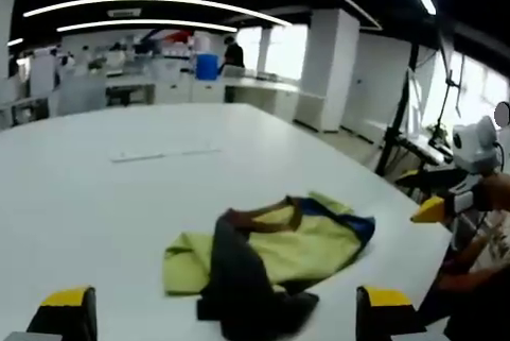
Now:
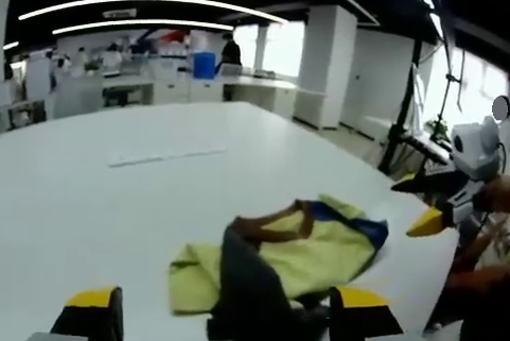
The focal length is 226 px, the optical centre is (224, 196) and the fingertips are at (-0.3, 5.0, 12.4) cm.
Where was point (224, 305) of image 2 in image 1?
[212, 288]
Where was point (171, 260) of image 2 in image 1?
[166, 247]
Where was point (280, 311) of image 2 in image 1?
[263, 293]
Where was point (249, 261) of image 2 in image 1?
[238, 250]
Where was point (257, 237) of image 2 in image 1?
[247, 228]
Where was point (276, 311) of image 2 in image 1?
[259, 293]
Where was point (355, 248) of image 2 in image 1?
[342, 241]
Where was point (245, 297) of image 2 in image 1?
[232, 282]
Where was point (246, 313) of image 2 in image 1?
[233, 295]
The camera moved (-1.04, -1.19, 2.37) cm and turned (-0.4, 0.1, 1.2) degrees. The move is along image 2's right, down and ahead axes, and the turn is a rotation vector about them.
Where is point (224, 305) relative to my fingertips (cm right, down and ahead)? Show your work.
Same point in image 1: (212, 288)
Lens distortion: too large to triangulate
Depth ≈ 21.0 cm
Right of the camera ≈ 0.0 cm
Down from the camera ≈ 11.1 cm
From the fingertips = (right, down, depth) - fingertips = (0.0, 11.1, 21.0) - (-0.3, 5.0, 12.4) = (0.3, 6.1, 8.6) cm
Between the fingers? no
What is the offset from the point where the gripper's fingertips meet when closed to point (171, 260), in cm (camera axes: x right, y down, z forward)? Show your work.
Same point in image 1: (166, 247)
Lens distortion: too large to triangulate
Depth ≈ 27.0 cm
Right of the camera ≈ -6.7 cm
Down from the camera ≈ 8.1 cm
From the fingertips = (right, down, depth) - fingertips = (-6.7, 8.1, 27.0) - (-0.3, 5.0, 12.4) = (-6.4, 3.1, 14.6) cm
Between the fingers? no
